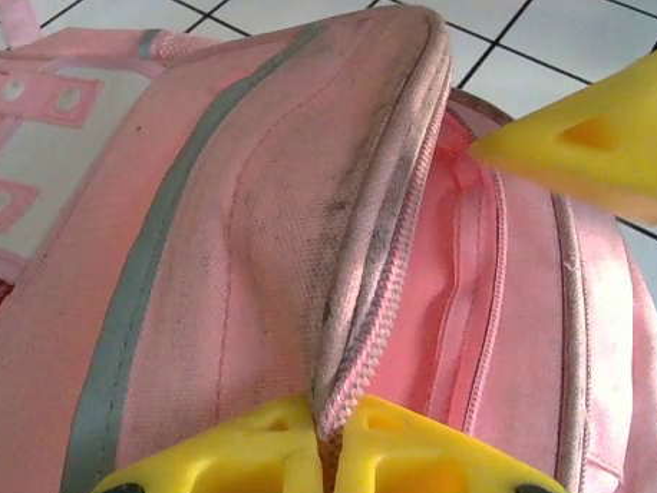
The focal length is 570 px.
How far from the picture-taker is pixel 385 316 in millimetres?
87

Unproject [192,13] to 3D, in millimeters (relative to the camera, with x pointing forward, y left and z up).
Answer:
(438, 108, 185)

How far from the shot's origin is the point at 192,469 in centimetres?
6.9

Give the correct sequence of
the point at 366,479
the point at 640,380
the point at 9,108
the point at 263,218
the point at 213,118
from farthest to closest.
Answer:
the point at 9,108, the point at 640,380, the point at 213,118, the point at 263,218, the point at 366,479

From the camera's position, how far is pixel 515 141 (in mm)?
81

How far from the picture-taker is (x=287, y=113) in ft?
0.41

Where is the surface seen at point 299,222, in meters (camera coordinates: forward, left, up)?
(0.101, 0.005, 0.004)

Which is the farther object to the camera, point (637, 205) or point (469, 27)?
point (469, 27)

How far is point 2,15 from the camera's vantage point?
0.44 meters

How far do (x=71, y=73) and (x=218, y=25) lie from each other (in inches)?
7.02

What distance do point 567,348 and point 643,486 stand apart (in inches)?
2.22

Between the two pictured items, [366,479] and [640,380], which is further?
[640,380]

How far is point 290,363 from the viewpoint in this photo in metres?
0.10

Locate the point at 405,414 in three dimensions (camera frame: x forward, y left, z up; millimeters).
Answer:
(84, -11, -25)

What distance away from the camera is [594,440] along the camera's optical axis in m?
0.16

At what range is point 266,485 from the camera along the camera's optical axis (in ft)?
0.24

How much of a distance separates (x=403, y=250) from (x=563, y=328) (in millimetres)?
91

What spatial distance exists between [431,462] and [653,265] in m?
0.31

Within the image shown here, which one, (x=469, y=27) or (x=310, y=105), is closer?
(x=310, y=105)

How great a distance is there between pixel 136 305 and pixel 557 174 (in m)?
0.08

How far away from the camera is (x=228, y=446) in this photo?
7.4 cm

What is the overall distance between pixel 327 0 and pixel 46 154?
0.28 meters

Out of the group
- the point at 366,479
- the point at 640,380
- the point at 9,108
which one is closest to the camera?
the point at 366,479
